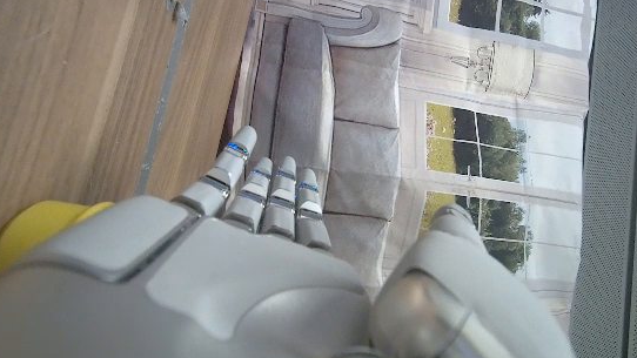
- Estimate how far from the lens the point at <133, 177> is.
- 9.7in
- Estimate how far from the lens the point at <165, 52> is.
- 10.0in
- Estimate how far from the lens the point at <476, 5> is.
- 23.4in
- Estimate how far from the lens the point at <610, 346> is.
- 39.2in
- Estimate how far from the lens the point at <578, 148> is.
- 23.6in
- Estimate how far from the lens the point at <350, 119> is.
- 21.2in
